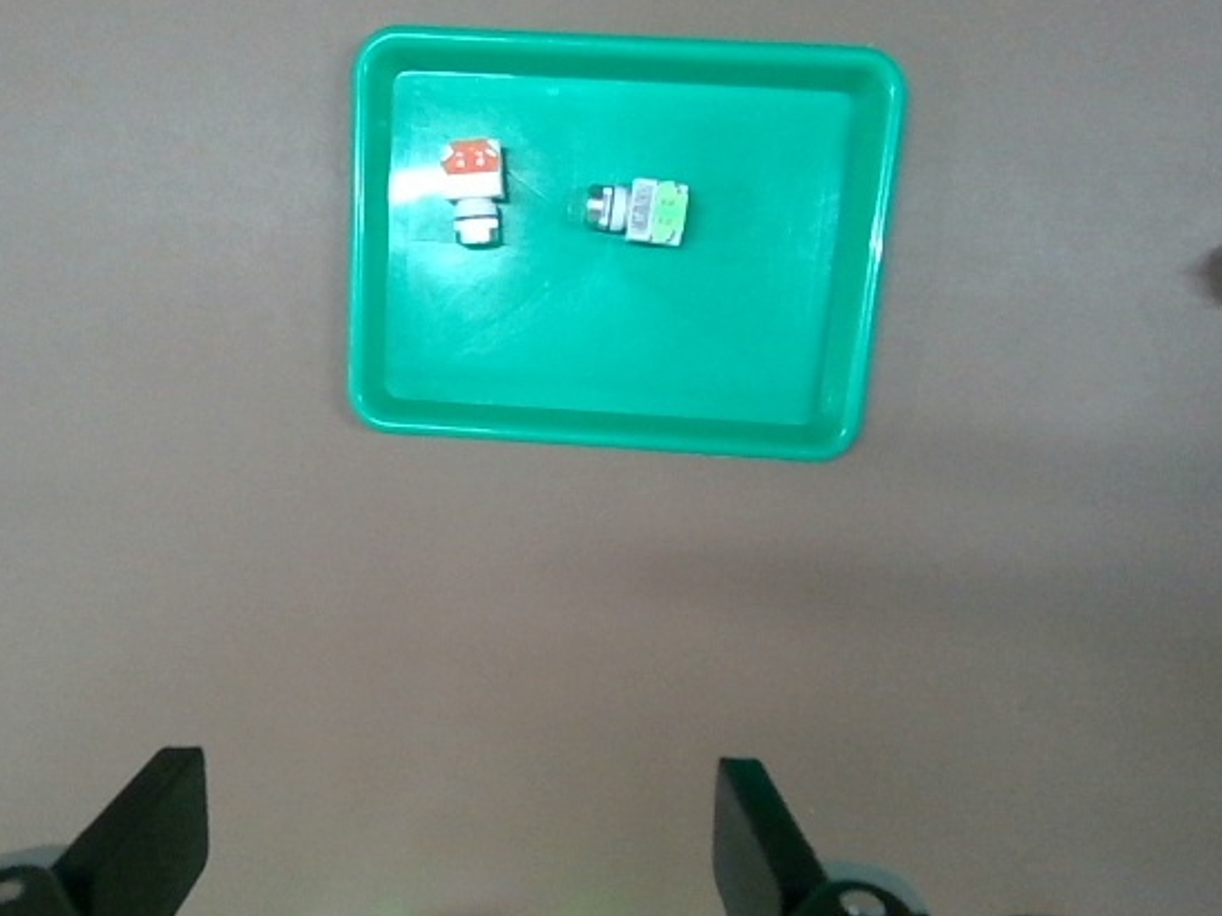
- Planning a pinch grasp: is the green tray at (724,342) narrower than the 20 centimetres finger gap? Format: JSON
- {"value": false}
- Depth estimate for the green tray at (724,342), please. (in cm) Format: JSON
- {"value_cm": 58.0}
